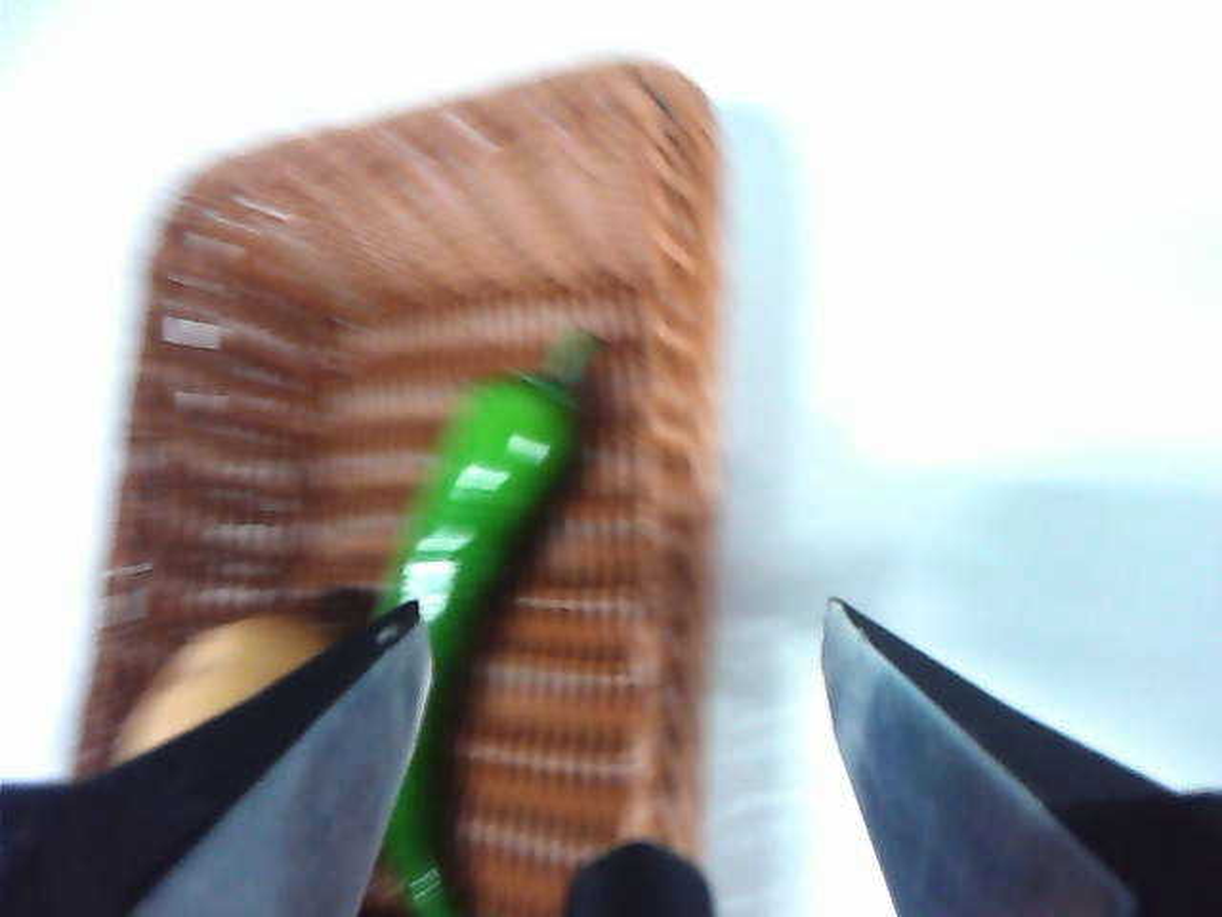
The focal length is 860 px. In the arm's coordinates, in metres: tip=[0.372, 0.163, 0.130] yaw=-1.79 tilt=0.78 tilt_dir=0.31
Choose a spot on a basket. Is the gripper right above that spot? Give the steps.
Basket: at (340, 276)
Going straight down, the gripper lands at: (805, 659)
Error right in the picture ≈ -0.135 m
Error up in the picture ≈ 0.122 m
Picture right, in the arm's axes = (cos(yaw), sin(yaw)) = (cos(-1.79), sin(-1.79)) = (-0.217, -0.976)
Picture up, in the arm's axes = (-sin(yaw), cos(yaw)) = (0.976, -0.217)
Move = error right * picture right + error up * picture up = -0.135 * (-0.217, -0.976) + 0.122 * (0.976, -0.217) = (0.148, 0.105) m
New position = tip + move = (0.372, 0.163) + (0.148, 0.105) = (0.520, 0.268) m
Distance to move = sqrt(0.148^2 + 0.105^2) = 0.181 m
Lined up (within 0.02 m)? 0.181 >= 0.02, so no
